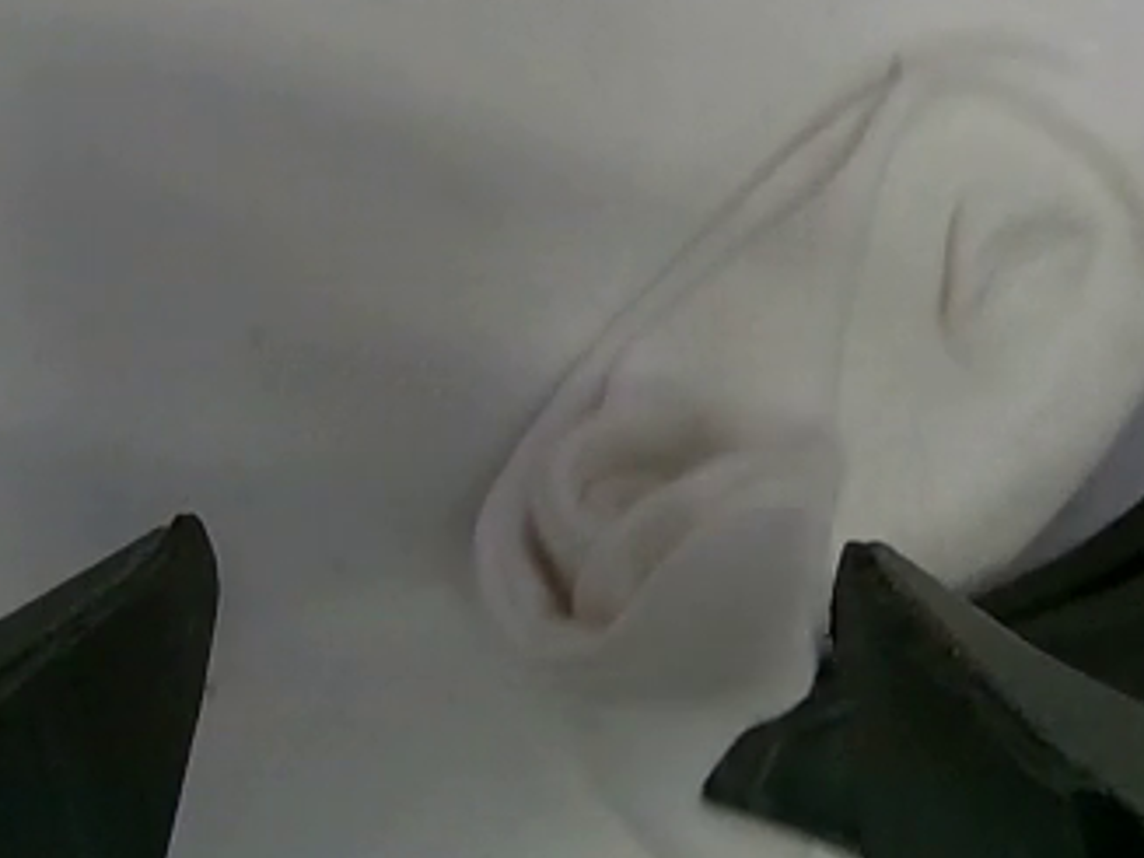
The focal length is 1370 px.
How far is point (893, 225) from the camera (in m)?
0.23
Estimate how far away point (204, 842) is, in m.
0.20
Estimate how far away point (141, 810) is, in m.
0.12
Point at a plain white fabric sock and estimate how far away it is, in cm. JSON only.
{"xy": [911, 334], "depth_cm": 23.9}
